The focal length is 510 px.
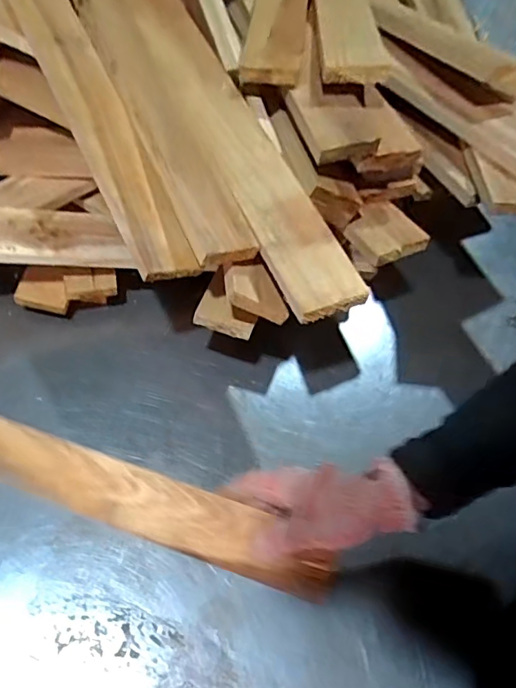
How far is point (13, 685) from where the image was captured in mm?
386

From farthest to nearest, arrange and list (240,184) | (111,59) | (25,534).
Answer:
(111,59)
(240,184)
(25,534)

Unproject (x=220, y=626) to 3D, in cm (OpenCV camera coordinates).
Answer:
(-3.4, 26.9, 44.8)

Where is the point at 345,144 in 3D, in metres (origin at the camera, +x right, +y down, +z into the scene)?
(0.073, -0.174, 0.533)

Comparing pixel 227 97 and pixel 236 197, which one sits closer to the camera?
pixel 236 197

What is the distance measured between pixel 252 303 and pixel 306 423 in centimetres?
16.5

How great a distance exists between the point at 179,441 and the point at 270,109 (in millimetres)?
377

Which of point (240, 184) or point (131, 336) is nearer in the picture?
point (240, 184)

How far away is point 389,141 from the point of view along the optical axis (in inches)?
21.95

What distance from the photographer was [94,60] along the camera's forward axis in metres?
0.57

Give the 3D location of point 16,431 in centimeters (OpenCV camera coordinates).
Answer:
(-22.4, 8.0, 43.9)

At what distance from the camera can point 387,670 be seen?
1.478ft

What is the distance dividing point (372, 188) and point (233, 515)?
0.37 meters

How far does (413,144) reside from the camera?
1.874 feet

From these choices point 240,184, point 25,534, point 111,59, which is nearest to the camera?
point 25,534

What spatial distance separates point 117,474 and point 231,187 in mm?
293

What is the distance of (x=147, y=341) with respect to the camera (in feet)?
1.98

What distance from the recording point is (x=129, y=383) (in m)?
0.57

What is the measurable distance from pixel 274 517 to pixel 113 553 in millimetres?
173

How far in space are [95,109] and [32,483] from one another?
0.37 m

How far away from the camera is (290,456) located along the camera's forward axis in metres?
0.55

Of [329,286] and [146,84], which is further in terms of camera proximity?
[146,84]

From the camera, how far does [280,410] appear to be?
1.904 ft
